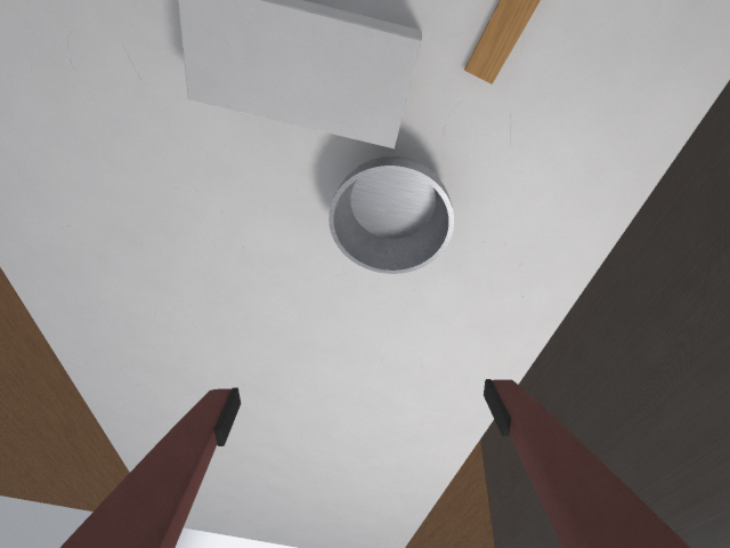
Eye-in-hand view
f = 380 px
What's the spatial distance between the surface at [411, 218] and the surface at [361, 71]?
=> roughly 138 mm
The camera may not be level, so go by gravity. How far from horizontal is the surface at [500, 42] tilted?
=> roughly 0 degrees
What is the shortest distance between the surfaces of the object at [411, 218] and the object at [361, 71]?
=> roughly 12 mm
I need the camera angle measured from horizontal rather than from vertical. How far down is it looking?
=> roughly 50 degrees
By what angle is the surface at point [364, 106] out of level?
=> roughly 0 degrees
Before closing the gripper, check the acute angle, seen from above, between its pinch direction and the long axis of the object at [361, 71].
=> roughly 12 degrees
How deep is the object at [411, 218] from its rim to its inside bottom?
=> roughly 37 mm
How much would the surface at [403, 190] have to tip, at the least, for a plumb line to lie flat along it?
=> roughly 90 degrees
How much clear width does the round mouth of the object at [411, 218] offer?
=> roughly 93 mm
